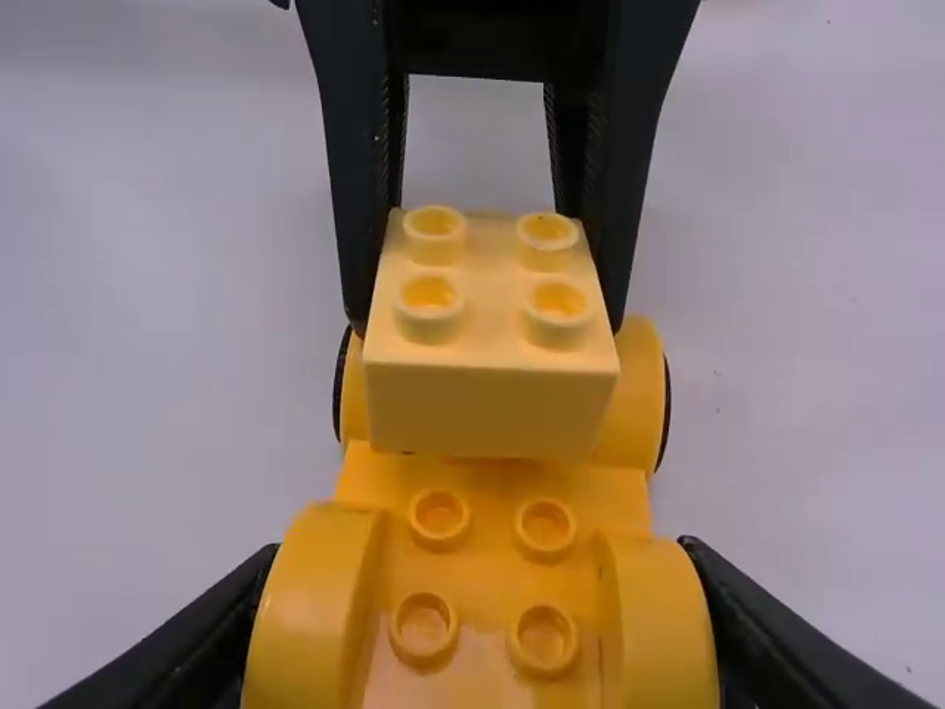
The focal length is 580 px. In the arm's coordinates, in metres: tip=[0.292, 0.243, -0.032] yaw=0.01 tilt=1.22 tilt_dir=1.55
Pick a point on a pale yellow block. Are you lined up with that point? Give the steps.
Pale yellow block: at (492, 401)
Where the gripper would land if it went straight down: (478, 573)
Error right in the picture ≈ 0.000 m
Error up in the picture ≈ 0.011 m
Picture right, in the arm's axes = (cos(yaw), sin(yaw)) = (cos(0.01), sin(0.01)) = (1.000, 0.010)
Picture up, in the arm's axes = (-sin(yaw), cos(yaw)) = (-0.010, 1.000)
Move = error right × picture right + error up × picture up = 0.000 × (1.000, 0.010) + 0.011 × (-0.010, 1.000) = (0.000, 0.011) m
Target = tip + move = (0.292, 0.243) + (0.000, 0.011) = (0.292, 0.254) m
Length of the move = √(0.000² + 0.011²) = 0.011 m
Lined up (within 0.02 m)? 0.011 < 0.02, so yes
